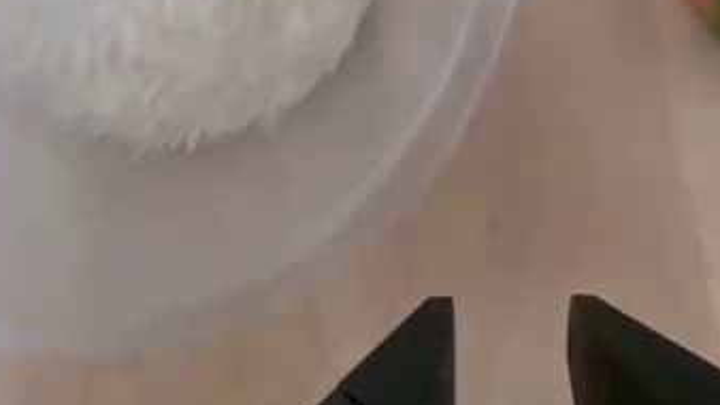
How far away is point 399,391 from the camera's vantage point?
2.83 inches

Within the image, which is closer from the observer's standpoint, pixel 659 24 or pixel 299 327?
pixel 659 24

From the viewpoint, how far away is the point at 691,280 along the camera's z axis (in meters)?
0.158

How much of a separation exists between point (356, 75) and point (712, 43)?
82 mm

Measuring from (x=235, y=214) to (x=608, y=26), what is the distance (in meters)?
0.096

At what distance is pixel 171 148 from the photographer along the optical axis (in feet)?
0.527

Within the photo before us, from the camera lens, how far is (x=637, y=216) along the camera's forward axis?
0.519 feet

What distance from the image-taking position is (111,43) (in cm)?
15.6

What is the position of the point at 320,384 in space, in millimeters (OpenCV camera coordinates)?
(-9, 45, 173)

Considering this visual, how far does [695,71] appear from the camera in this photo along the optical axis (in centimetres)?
15.2

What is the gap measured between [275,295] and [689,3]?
4.65 inches

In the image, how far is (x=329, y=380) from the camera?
0.173 meters

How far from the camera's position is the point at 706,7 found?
0.143 metres

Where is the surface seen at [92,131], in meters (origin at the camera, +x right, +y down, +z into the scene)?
(-0.058, -0.016, 0.161)

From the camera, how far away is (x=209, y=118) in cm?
15.6

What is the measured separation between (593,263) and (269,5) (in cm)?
9.4

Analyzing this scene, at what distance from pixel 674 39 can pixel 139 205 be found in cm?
12.8

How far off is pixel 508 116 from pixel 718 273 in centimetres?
6.4

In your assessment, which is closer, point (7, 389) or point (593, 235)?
point (593, 235)

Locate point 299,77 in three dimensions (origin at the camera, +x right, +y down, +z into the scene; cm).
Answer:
(-1.2, -2.6, 15.2)
